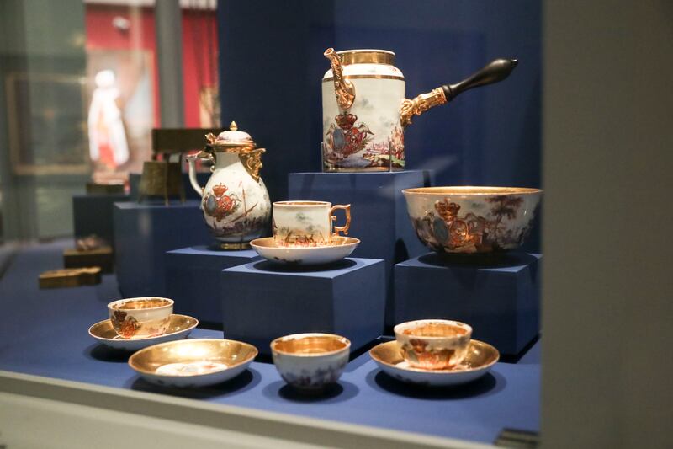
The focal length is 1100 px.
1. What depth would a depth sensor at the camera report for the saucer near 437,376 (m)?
It's roughly 1.13 m from the lens.
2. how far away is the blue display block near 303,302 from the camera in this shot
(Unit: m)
Close to 1.24 m.
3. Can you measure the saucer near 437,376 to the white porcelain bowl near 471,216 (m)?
It comes to 0.21 m.
